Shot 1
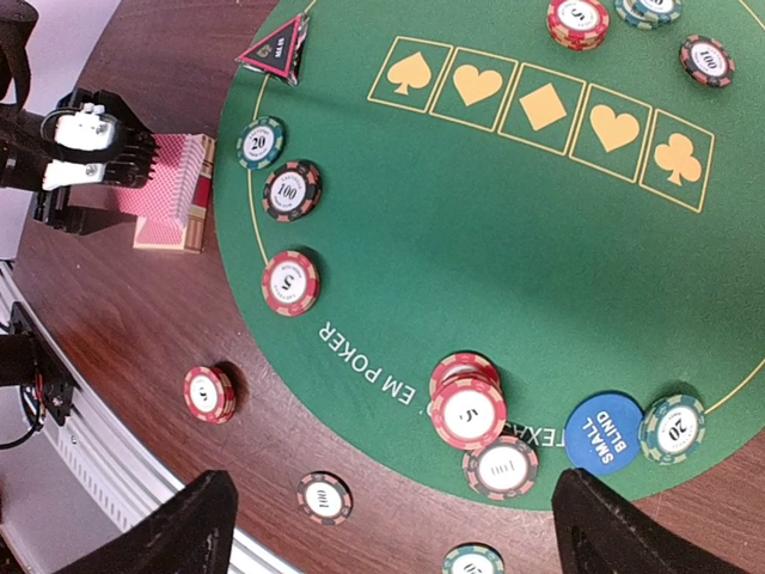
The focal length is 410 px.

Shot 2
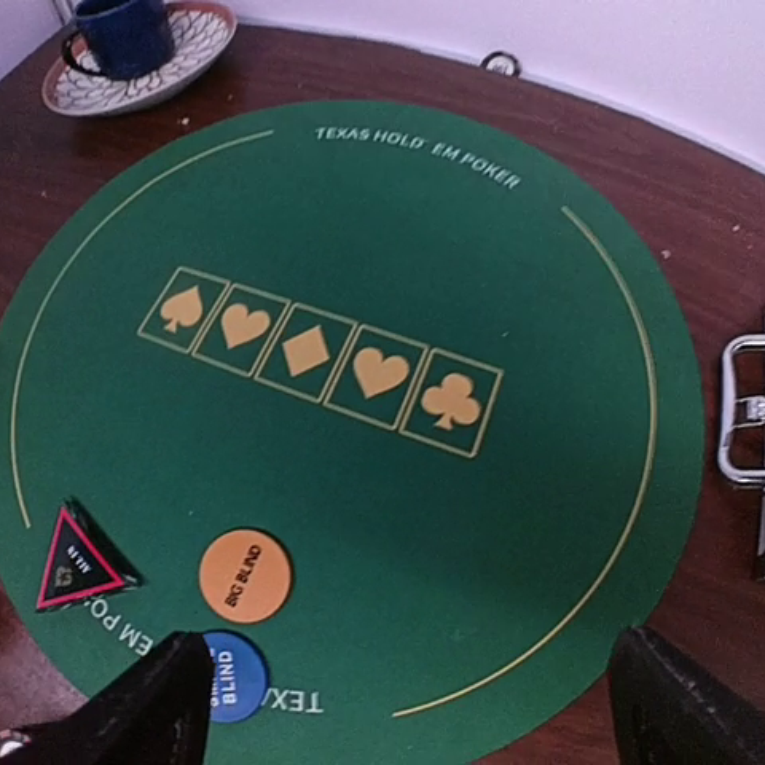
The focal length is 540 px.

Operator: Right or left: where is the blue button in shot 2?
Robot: Left
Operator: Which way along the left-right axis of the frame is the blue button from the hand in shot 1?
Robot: Right
